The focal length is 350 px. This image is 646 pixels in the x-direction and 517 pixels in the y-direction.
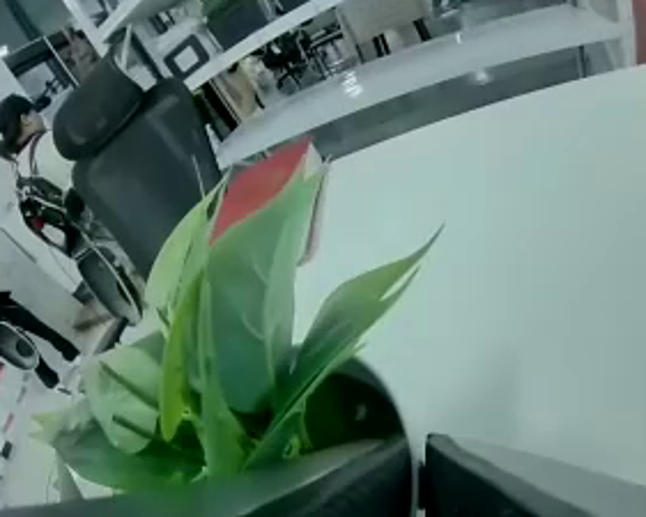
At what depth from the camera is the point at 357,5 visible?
7.795ft

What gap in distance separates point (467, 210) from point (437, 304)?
0.372 ft

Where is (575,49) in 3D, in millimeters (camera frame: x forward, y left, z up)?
(1285, -1207, 1100)

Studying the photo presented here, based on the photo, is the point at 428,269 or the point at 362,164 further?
the point at 362,164

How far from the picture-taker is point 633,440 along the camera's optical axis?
12.8 centimetres

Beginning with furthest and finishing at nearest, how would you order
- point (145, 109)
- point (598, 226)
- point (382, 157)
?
1. point (145, 109)
2. point (382, 157)
3. point (598, 226)

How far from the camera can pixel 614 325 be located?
173 millimetres

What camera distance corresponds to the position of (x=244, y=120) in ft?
6.843

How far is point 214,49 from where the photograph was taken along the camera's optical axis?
4.710 ft

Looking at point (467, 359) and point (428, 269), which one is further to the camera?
point (428, 269)

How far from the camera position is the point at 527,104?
391 millimetres

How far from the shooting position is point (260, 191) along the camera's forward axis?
51.3cm

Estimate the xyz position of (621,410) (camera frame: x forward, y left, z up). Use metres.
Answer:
(0.142, -0.168, -0.091)

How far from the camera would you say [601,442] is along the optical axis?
13.9 centimetres

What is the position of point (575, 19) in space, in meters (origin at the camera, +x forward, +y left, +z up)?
(0.984, -0.949, 0.999)

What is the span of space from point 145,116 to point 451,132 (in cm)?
69.7

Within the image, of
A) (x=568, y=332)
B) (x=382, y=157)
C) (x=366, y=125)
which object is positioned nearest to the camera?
(x=568, y=332)

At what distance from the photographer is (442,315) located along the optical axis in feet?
0.857

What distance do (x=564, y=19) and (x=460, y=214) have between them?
4.709ft

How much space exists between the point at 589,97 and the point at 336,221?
368 millimetres

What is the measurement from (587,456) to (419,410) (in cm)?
11.4

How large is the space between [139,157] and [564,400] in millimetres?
963
